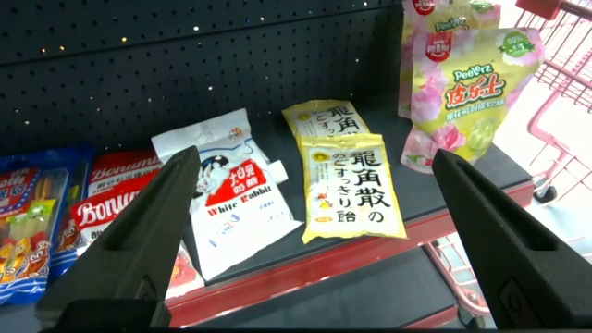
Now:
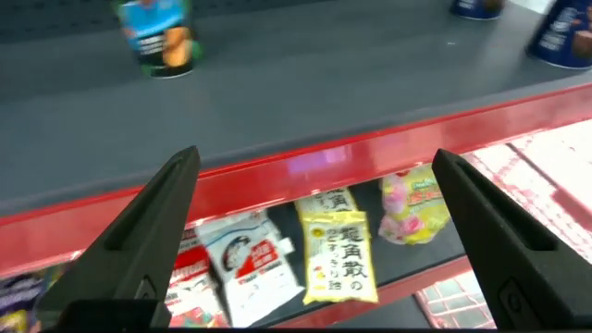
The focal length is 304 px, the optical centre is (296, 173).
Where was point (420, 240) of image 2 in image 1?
hidden
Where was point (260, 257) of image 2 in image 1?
[242, 181]
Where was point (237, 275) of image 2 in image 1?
[208, 202]
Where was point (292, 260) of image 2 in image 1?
[285, 192]
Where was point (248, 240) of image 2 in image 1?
[226, 160]
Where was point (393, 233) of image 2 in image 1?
[422, 156]
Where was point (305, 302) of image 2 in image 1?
[305, 239]
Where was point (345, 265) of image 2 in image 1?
[359, 193]
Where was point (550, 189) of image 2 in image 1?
out of view
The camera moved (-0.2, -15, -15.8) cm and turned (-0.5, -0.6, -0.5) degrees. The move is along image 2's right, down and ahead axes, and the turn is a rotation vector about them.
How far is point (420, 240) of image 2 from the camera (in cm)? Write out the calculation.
Same point in image 1: hidden, so can't triangulate
Depth ≈ 62.3 cm
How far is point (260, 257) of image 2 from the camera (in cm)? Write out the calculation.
Same point in image 1: (242, 181)
Lens distortion: small
With the camera's turn undone = (242, 181) rotated by (0.5, 0.6, 0.5) degrees = (245, 178)
Disparity in y = 178 - 257 = -79 px
Pixels from centre = 178 - 173 = 5 px
Depth = (focal length · move down - pixels from centre · move ahead) / disparity = (304 · (-15) - 5 · (-15.8)) / (-79) = (-4560 - (-79)) / (-79) = -4481 / (-79) = 56.7 cm
